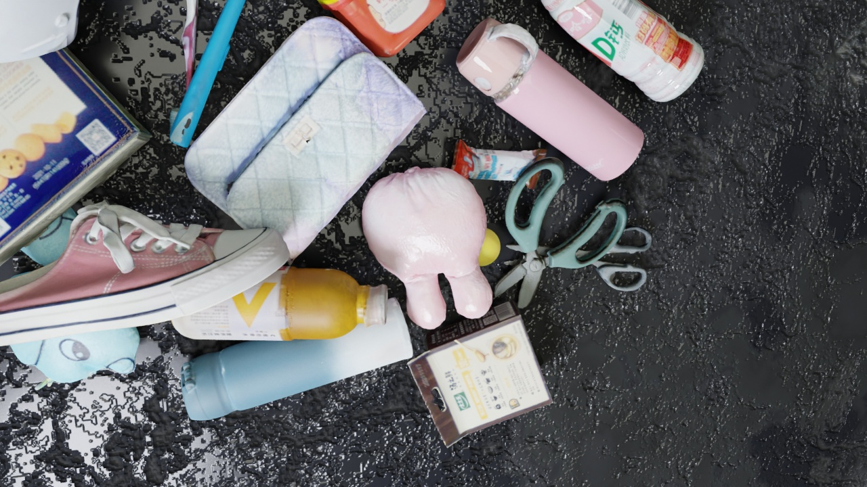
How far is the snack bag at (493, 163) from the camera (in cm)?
63.2
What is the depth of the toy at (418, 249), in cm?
60.7
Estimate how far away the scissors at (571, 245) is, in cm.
66.2
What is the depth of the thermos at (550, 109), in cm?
60.0
